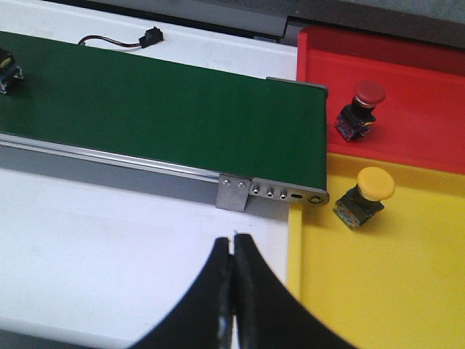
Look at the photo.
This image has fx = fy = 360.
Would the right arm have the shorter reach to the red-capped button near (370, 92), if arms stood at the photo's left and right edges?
Yes
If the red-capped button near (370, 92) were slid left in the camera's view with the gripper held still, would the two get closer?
Yes
